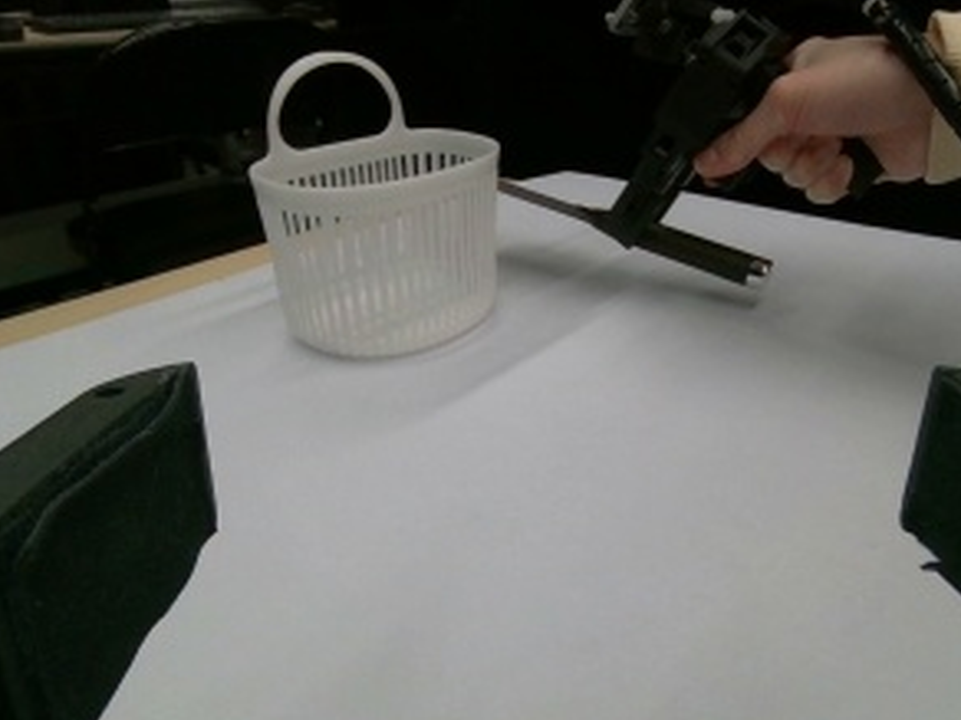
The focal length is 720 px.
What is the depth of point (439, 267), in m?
0.366
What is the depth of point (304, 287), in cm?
36.4
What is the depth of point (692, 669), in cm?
21.3
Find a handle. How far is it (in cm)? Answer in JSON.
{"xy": [324, 57], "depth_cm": 37.9}
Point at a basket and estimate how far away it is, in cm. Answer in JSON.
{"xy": [376, 202], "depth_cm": 33.3}
